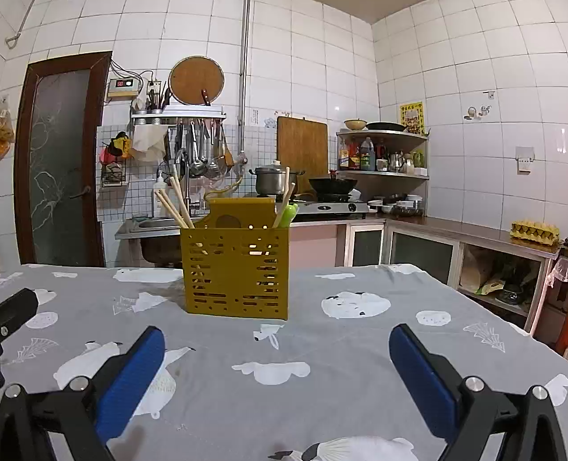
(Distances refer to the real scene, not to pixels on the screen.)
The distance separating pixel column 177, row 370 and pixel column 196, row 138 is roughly one hundred fifty-three centimetres.
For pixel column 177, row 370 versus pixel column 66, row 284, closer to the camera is pixel column 177, row 370.
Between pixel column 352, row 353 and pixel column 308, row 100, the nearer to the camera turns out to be pixel column 352, row 353.
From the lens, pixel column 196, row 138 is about one hundred fifty-four centimetres away.
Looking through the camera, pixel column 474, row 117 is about one hundred forty-seven centimetres away.
